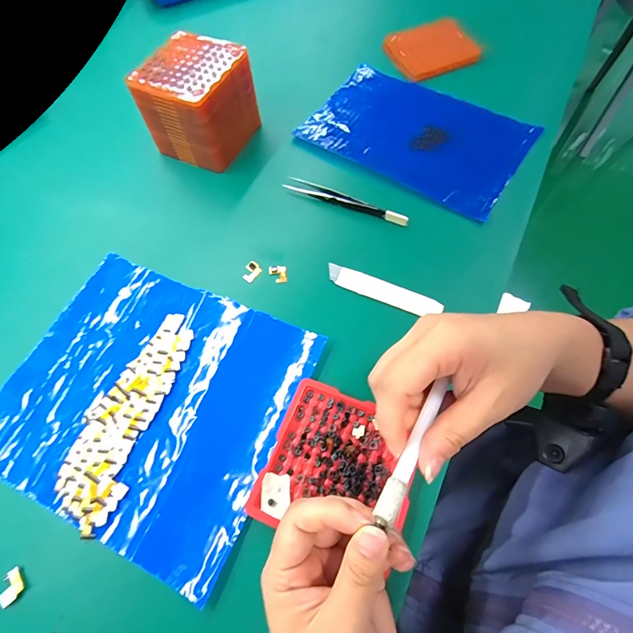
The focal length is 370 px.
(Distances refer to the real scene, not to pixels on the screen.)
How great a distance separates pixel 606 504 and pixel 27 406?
40.9 cm

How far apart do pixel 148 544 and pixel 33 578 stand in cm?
7.7

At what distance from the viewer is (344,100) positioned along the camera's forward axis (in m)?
0.43

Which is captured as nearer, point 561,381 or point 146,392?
point 561,381

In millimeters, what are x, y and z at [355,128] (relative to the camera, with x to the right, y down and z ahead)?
(43, -206, 410)

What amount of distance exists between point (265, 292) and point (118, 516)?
199mm

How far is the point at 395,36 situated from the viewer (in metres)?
0.46

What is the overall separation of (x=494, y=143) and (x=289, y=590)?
0.42 metres

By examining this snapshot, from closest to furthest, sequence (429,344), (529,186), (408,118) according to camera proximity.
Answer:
1. (429,344)
2. (529,186)
3. (408,118)

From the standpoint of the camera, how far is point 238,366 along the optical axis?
30.7 cm

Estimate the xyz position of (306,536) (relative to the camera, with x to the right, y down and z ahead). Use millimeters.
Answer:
(-5, 108, 184)

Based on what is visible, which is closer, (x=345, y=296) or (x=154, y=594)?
(x=154, y=594)

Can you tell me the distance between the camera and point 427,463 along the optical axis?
0.19 metres

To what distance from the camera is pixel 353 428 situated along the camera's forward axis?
27.2cm

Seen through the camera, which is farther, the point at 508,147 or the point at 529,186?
the point at 508,147

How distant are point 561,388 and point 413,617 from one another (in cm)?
20.5

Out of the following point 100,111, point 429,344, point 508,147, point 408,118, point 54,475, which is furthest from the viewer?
point 100,111

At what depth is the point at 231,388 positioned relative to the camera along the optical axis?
11.82 inches

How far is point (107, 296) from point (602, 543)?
1.294 ft

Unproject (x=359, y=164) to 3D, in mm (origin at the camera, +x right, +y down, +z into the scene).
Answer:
(44, -155, 381)

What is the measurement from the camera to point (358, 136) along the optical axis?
0.40 meters

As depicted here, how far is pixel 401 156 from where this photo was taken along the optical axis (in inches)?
15.22

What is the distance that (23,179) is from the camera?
1.378 ft
